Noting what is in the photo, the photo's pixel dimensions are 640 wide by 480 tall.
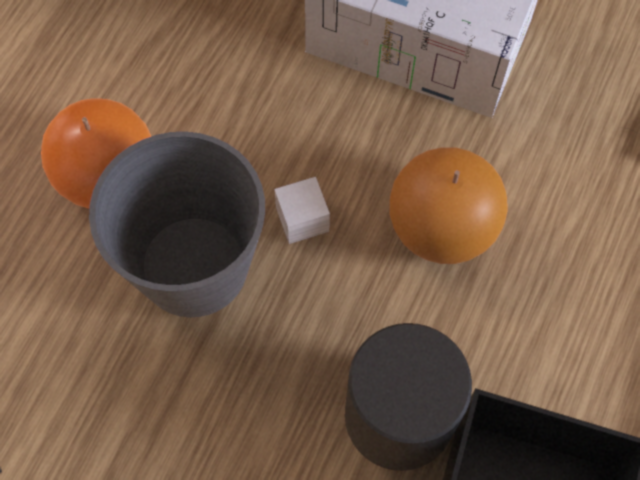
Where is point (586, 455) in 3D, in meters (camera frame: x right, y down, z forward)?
(0.136, 0.110, 0.534)

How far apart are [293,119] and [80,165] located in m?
0.14

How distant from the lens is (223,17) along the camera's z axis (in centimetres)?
65.3

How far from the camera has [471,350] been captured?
56.9 centimetres

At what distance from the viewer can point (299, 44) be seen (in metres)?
0.65

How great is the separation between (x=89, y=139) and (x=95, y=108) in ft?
0.07

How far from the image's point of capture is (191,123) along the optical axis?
0.62 metres

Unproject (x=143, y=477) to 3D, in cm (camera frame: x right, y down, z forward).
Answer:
(-9.1, 12.3, 54.1)

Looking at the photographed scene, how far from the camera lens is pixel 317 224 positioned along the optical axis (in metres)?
0.58

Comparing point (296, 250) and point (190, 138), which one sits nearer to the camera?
point (190, 138)

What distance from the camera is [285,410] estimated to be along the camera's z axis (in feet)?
1.82

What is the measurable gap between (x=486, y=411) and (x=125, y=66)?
303mm

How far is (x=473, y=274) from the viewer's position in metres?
0.59

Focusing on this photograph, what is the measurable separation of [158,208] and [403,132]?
0.15m

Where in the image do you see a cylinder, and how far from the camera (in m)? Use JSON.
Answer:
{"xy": [406, 395], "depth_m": 0.487}

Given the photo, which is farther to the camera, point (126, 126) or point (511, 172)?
point (511, 172)

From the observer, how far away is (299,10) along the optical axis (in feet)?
2.15

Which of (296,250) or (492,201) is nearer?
(492,201)
